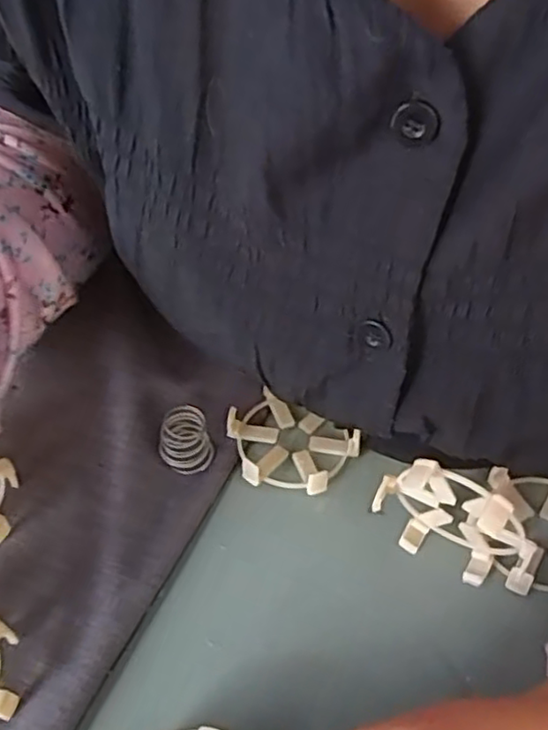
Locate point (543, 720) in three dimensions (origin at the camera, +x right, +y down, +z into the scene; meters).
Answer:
(0.081, 0.108, 0.189)

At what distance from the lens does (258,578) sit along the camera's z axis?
0.29 metres

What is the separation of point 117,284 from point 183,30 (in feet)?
0.65

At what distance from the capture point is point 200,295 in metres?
0.26

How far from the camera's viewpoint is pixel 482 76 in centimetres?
18.5

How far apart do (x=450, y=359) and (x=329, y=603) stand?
125 mm

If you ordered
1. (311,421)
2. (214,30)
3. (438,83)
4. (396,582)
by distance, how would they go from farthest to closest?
(311,421)
(396,582)
(214,30)
(438,83)

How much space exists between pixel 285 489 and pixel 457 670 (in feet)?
0.36

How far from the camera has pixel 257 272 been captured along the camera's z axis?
24.1cm

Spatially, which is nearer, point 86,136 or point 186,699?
point 186,699

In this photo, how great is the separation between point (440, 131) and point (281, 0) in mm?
53

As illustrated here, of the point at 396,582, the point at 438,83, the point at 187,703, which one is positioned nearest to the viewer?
the point at 438,83

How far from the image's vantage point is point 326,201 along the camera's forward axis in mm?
219

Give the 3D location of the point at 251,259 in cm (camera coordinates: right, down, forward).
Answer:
(-0.7, -3.6, 24.0)

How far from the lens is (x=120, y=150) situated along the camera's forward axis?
0.26 meters

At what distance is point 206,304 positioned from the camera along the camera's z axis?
259 millimetres

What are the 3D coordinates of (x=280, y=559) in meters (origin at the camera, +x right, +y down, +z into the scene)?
(0.003, 0.088, 0.293)

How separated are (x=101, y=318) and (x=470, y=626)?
25.6cm

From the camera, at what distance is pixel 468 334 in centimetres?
21.4

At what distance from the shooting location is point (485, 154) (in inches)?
7.47

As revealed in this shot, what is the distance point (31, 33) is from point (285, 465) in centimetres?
20.0

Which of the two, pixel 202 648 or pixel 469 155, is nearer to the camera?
pixel 469 155
